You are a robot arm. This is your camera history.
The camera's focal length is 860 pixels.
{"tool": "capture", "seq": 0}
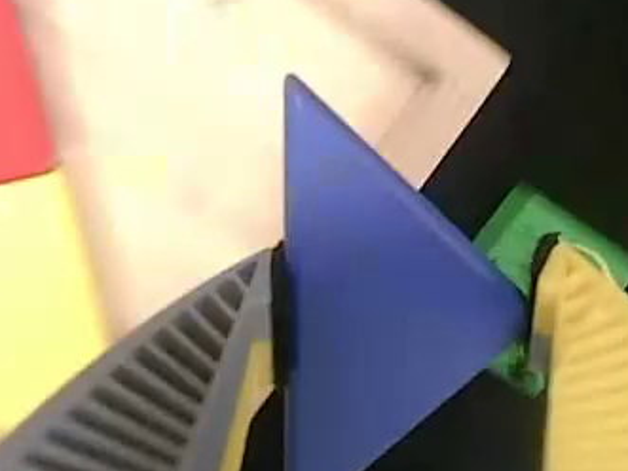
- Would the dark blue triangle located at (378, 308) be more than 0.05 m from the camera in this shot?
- yes
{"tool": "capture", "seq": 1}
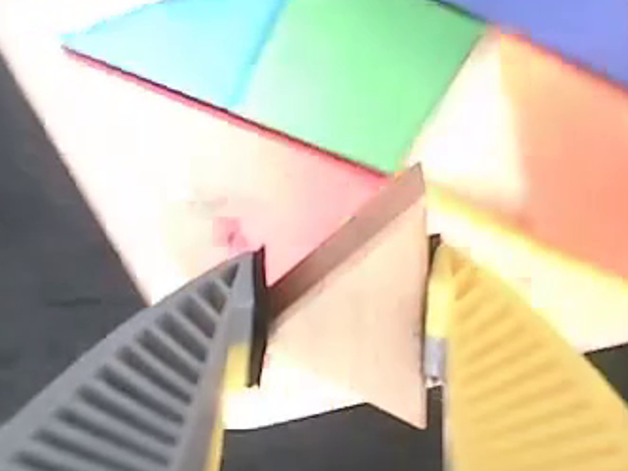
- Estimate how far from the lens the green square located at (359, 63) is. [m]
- 0.151 m
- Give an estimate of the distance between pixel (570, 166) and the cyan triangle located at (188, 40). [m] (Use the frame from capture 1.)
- 0.076 m
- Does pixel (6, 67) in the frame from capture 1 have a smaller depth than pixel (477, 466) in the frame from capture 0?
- yes
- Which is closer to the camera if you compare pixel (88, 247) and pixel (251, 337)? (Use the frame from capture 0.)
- pixel (251, 337)
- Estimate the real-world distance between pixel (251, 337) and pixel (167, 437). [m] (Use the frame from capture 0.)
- 0.019 m
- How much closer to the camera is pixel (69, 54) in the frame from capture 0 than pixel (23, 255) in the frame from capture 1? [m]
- 0.036 m
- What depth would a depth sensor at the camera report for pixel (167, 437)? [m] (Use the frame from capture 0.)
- 0.093 m
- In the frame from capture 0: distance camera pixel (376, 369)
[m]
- 0.127 m
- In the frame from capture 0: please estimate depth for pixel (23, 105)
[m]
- 0.144 m
